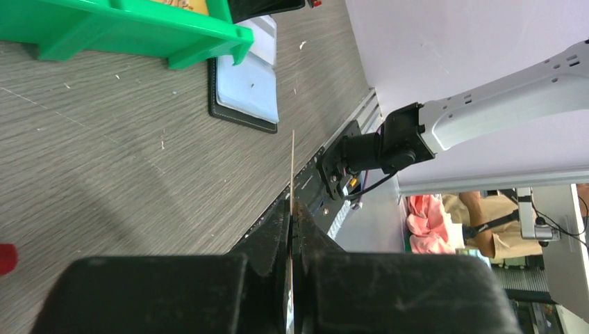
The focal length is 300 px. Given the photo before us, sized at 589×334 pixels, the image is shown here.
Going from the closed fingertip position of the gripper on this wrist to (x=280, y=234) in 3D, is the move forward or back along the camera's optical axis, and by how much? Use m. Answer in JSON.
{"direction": "back", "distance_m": 0.054}

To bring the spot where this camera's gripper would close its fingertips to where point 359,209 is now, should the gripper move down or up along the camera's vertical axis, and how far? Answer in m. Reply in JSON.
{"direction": "down", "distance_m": 0.058}

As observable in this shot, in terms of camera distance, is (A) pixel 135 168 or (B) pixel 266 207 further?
(B) pixel 266 207

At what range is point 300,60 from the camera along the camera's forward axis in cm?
45.0

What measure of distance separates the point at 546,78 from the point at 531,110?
0.04 m

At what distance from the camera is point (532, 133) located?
64.7 cm

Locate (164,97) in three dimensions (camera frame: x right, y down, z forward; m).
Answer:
(-0.106, -0.059, 0.245)

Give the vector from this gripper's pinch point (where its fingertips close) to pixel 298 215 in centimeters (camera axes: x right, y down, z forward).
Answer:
(0.4, 0.0, -3.5)

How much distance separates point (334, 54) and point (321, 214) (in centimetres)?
31.3

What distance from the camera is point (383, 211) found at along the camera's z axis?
2.270 feet

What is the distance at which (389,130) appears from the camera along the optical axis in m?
0.46

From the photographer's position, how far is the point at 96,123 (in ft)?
0.65

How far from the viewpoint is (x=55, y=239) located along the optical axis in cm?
17.2

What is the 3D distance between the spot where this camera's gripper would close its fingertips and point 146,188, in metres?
0.13

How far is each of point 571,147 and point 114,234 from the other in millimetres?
833

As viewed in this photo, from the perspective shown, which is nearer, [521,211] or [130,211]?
[130,211]

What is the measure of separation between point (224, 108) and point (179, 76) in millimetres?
51

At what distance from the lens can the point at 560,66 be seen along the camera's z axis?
0.33m

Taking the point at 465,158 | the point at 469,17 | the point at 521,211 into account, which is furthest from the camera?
the point at 521,211

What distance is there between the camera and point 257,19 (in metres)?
0.34

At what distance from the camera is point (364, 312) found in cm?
3.0

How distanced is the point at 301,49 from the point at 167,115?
10.97 inches

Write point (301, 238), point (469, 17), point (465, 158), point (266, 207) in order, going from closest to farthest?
point (301, 238)
point (266, 207)
point (469, 17)
point (465, 158)

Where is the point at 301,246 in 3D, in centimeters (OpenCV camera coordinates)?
(0.2, 2.2, 8.5)

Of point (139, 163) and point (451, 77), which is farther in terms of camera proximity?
point (451, 77)

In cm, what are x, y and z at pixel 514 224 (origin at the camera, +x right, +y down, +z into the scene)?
(91.2, 23.0, 123.1)

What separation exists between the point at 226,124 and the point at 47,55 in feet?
0.50
